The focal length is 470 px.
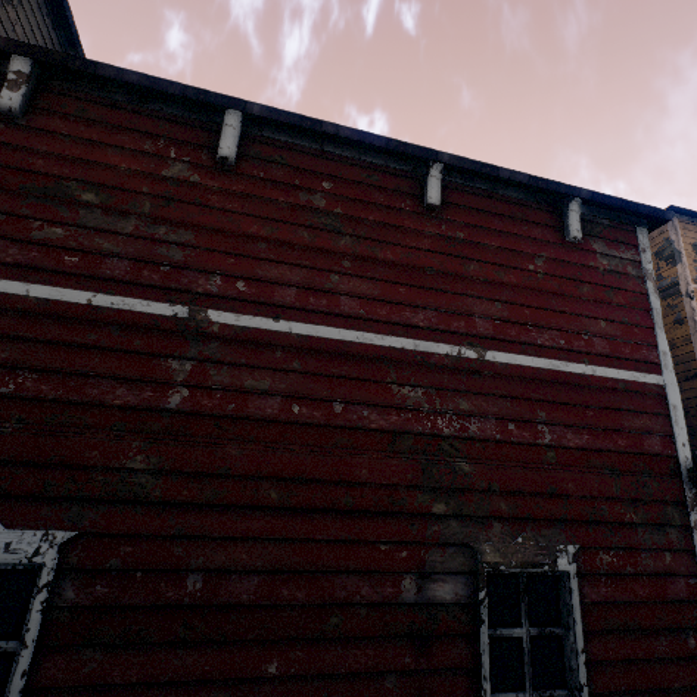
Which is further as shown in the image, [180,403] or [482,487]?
[482,487]

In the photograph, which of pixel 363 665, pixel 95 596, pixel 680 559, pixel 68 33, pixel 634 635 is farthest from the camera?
pixel 68 33

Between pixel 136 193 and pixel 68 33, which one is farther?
pixel 68 33

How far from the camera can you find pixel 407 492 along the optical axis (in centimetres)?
404

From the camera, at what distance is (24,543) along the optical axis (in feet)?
10.9

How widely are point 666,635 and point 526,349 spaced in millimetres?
2777

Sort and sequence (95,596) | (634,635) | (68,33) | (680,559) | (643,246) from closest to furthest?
(95,596)
(634,635)
(680,559)
(643,246)
(68,33)

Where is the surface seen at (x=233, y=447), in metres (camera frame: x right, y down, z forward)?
(-0.88, 0.75, 3.80)

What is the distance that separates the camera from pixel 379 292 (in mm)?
4486

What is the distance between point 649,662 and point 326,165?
17.8 ft

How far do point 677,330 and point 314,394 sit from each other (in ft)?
36.7

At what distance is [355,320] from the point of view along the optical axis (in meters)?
4.36

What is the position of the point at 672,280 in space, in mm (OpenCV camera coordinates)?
(8357, -1767, 11515)

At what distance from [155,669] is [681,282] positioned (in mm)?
13004

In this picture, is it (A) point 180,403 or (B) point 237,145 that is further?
(B) point 237,145

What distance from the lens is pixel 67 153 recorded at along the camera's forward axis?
13.5ft

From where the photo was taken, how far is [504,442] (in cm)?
438

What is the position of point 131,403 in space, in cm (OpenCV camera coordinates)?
(-162, 39, 372)

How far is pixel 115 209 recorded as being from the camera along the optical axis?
161 inches

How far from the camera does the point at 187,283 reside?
407cm

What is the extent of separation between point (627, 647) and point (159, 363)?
4597mm

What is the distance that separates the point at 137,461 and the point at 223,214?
7.23 ft

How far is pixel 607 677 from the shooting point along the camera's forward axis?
4022 mm
